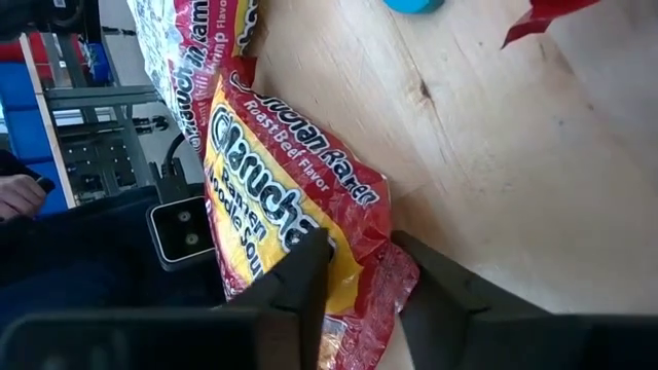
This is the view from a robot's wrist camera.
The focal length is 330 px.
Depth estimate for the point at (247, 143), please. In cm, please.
13.6
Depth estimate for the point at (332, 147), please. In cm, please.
12.3
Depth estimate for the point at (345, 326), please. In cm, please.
10.6
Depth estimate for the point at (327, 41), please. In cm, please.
13.0
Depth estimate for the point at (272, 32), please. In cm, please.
15.7
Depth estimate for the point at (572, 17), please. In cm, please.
7.0
